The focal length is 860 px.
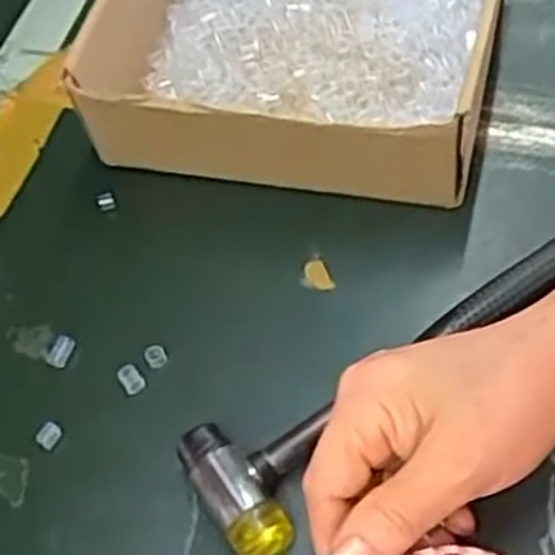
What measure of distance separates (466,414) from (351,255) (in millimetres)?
150

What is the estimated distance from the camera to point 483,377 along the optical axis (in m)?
0.308

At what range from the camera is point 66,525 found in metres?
0.388

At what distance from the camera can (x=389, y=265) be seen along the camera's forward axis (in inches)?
17.07

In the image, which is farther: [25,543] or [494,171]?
[494,171]

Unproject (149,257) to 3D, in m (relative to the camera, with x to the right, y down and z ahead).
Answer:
(-0.065, -0.010, 0.456)

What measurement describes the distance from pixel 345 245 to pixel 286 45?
5.46 inches

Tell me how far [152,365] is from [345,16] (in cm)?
23.7

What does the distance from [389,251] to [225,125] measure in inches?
4.06

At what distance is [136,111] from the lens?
428mm

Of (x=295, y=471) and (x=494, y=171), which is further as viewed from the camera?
(x=494, y=171)

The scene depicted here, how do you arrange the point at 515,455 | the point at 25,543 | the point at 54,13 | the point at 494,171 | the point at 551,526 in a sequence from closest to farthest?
the point at 515,455
the point at 551,526
the point at 25,543
the point at 494,171
the point at 54,13

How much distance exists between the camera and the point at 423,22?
1.575 feet

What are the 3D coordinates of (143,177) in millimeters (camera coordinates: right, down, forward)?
(-72, -55, 483)

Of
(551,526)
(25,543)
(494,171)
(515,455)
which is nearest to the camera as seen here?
(515,455)

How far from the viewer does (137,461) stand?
39.9 cm

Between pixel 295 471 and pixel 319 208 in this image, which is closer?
pixel 295 471

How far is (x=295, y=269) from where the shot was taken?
437mm

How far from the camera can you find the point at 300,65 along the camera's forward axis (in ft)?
1.631

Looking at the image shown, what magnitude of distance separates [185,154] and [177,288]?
0.233ft

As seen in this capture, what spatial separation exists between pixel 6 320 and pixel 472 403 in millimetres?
251

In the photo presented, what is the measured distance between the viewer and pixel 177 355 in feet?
1.383

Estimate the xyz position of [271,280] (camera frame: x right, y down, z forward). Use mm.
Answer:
(-3, 1, 437)
